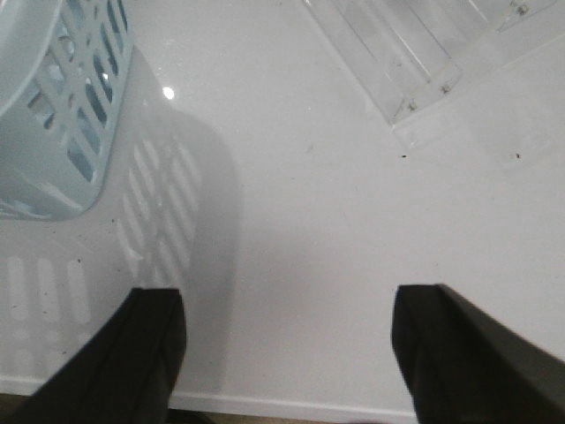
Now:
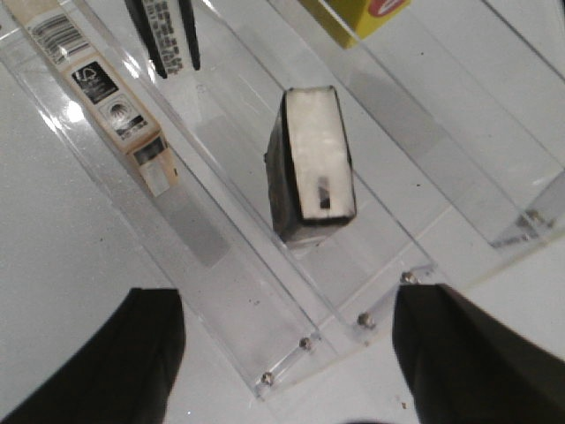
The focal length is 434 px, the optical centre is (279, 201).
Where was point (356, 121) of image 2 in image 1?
out of view
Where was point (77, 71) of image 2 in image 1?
out of view
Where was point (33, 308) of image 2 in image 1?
[223, 41]
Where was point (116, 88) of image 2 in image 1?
out of view
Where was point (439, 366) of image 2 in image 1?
on the gripper
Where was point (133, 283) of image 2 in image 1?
[298, 38]
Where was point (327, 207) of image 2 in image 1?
out of view
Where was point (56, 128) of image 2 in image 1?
out of view
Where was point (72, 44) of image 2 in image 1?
out of view
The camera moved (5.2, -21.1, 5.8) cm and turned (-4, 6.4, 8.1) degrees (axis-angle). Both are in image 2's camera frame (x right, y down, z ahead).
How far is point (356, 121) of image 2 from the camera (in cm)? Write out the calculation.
In image 1: out of view, so can't triangulate
Depth ≈ 33.8 cm
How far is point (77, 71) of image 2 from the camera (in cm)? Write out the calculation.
In image 1: out of view, so can't triangulate
Depth ≈ 22.7 cm
